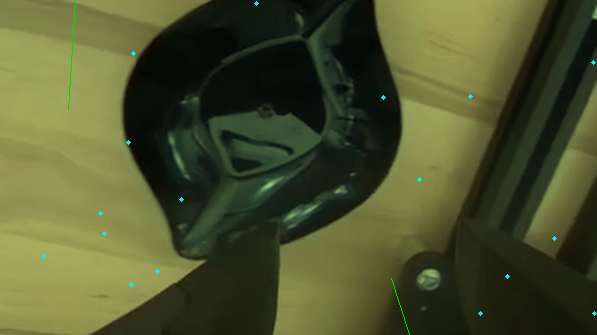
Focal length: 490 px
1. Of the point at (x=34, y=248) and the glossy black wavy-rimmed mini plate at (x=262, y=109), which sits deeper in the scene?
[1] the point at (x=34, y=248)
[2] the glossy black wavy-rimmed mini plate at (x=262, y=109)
[1] the point at (x=34, y=248)
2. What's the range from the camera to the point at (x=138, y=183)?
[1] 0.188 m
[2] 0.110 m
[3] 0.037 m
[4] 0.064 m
[1] 0.188 m
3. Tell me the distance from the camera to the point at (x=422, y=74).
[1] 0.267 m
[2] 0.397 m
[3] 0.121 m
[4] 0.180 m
[4] 0.180 m
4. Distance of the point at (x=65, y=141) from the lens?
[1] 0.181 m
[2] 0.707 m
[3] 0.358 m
[1] 0.181 m
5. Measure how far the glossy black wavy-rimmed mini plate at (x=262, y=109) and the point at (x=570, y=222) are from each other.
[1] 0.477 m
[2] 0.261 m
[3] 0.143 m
[3] 0.143 m
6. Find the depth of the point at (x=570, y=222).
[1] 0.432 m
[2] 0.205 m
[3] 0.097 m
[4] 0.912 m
[2] 0.205 m
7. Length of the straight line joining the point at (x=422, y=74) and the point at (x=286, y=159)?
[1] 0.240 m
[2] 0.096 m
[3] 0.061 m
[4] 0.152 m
[3] 0.061 m
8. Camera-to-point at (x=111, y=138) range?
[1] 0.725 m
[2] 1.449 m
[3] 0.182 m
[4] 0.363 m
[3] 0.182 m
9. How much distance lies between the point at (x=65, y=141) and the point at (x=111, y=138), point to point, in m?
0.016 m
